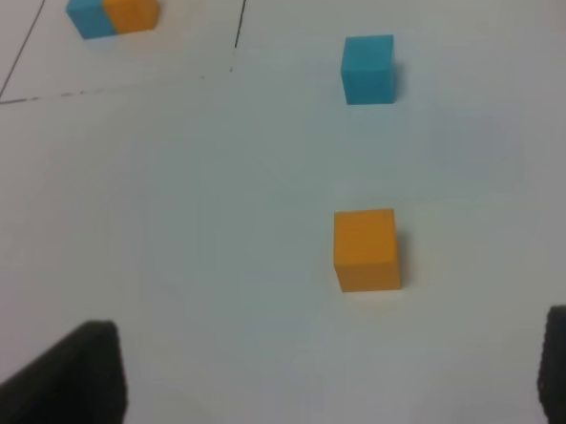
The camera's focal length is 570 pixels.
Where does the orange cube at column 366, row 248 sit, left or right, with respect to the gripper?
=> right
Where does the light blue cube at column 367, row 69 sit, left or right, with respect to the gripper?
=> right
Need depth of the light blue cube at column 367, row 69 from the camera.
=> 45.5 cm
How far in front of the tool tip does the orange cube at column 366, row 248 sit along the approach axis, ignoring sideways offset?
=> 22.3 cm
